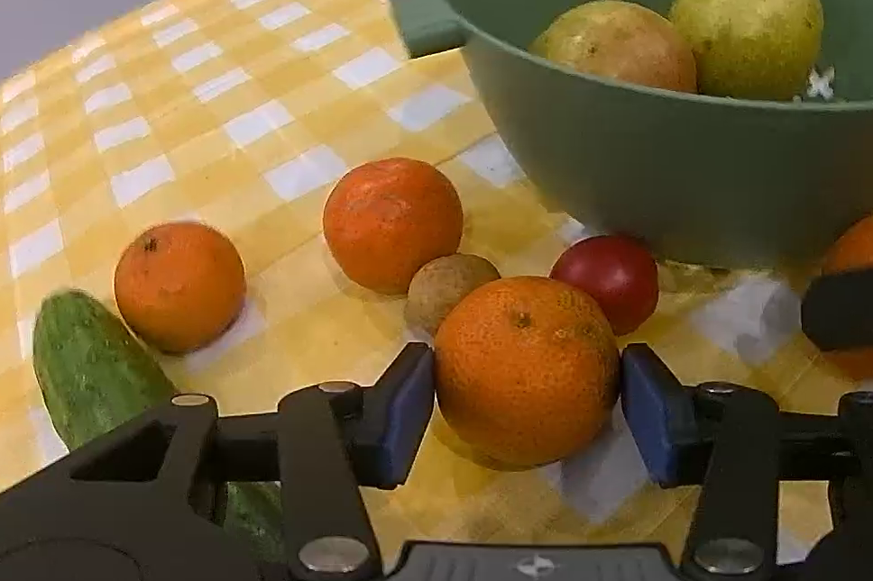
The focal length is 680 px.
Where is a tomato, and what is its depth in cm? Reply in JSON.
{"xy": [609, 277], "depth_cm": 18.1}
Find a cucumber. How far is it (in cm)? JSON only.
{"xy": [88, 367], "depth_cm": 14.6}
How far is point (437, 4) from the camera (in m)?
0.177
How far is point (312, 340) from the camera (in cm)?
19.3
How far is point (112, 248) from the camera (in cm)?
23.2
